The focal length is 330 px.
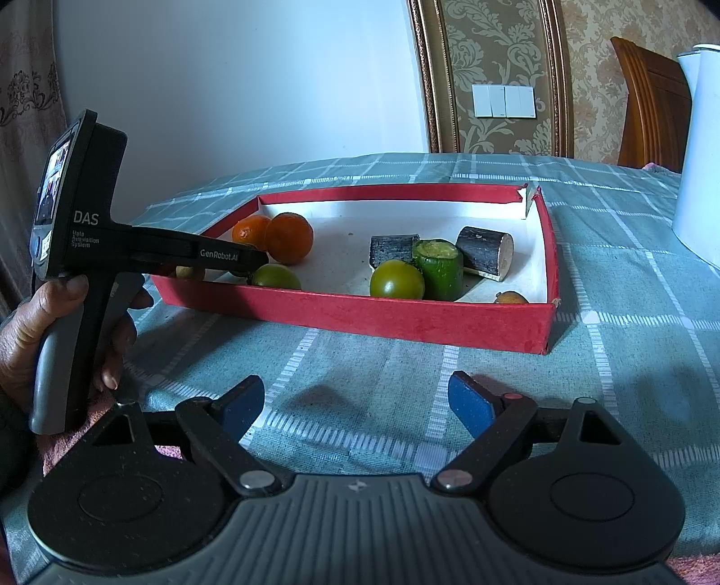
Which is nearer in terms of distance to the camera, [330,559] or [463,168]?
[330,559]

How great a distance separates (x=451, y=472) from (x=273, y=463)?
10.9 cm

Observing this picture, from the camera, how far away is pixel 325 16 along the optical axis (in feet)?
2.183

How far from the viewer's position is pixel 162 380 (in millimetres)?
196

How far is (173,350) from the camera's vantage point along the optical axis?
22.1 cm

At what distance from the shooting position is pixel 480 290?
0.716ft

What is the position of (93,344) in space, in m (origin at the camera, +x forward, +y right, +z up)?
(0.146, -0.149, -0.026)

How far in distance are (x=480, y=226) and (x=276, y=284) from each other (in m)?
0.193

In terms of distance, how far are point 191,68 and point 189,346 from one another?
38.67 inches

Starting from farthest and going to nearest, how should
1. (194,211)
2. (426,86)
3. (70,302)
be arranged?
1. (426,86)
2. (194,211)
3. (70,302)

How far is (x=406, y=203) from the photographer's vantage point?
33.1 cm

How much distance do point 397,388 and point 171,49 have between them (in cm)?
115.1

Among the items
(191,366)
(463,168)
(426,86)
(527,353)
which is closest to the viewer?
(527,353)

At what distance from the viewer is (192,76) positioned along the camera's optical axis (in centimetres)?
76.6

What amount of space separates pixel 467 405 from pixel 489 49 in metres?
0.882

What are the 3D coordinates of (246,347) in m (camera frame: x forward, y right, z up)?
(0.214, -0.073, -0.032)

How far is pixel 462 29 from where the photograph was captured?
0.597m

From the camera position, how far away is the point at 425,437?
0.141 meters

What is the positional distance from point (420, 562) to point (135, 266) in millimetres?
182

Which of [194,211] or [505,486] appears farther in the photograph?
[194,211]

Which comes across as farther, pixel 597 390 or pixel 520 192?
pixel 520 192

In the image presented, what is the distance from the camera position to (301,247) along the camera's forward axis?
10.86 inches

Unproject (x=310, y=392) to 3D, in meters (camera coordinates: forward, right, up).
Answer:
(0.173, -0.025, -0.049)
